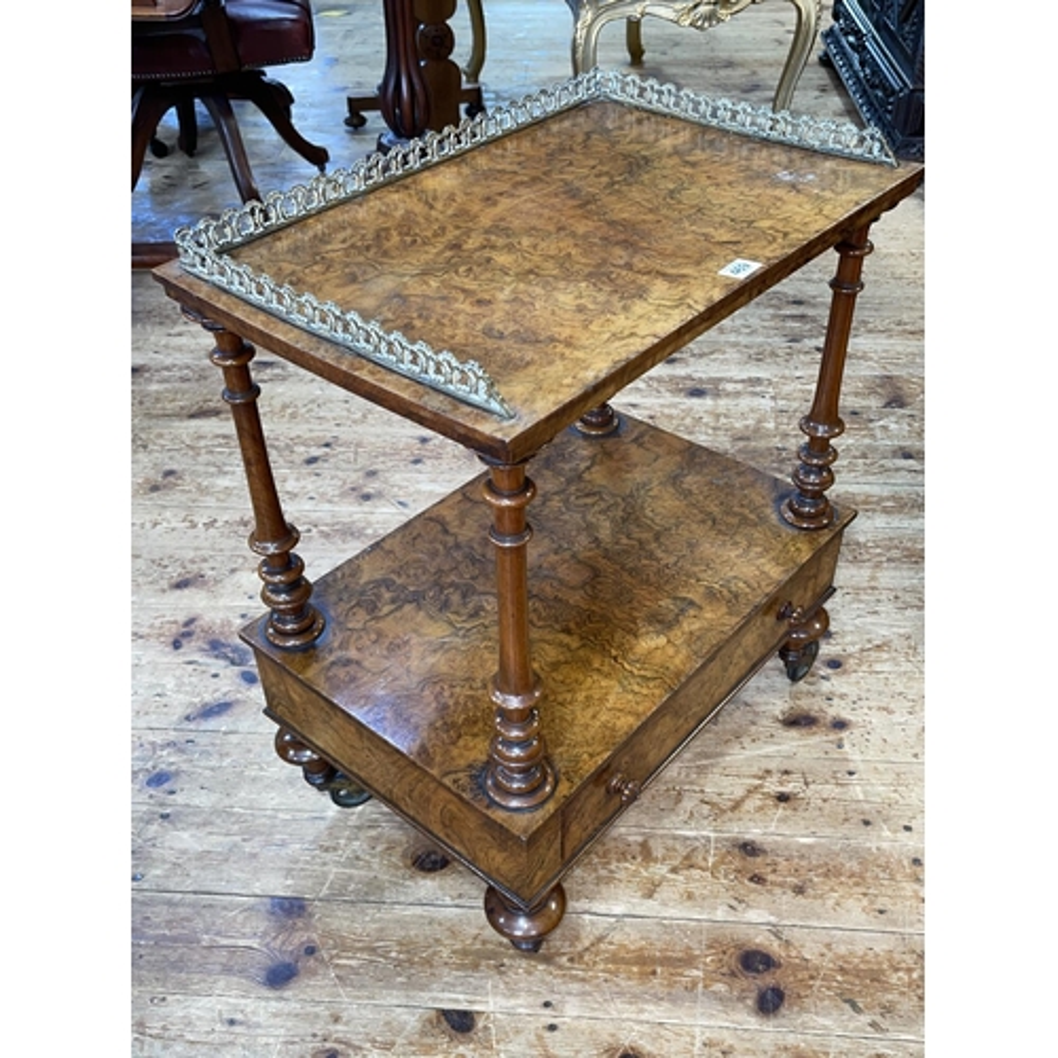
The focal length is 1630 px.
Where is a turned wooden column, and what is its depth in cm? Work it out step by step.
Location: (517, 667)
Opposite edges: (508, 464), (521, 807)
Span in pixels = sqrt((521 - 508)^2 + (807 - 464)^2) = 343 px
True span ≈ 30.9 cm
Depth = focal length * true span / span in pixels = 1630 * 30.9 / 343 = 146.8 cm
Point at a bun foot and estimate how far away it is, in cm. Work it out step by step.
Location: (525, 917)
Opposite edges: (485, 917), (561, 919)
Span in pixels = sqrt((561 - 485)^2 + (919 - 917)^2) = 76 px
True span ≈ 7.6 cm
Depth = focal length * true span / span in pixels = 1630 * 7.6 / 76 = 163.0 cm
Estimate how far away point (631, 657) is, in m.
1.665
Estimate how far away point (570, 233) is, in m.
1.588
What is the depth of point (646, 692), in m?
1.626
